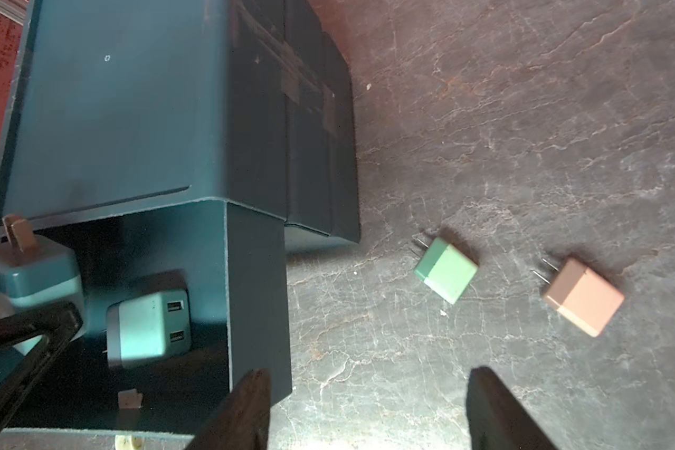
To guide a person at the camera from the green plug at (445,268) to the pinkish beige plug at (578,294), do I say go left or right? Answer: Right
If something were placed exactly halfway between the pinkish beige plug at (578,294) and the green plug at (445,268), would it appear to the left of the pinkish beige plug at (578,294)? Answer: Yes
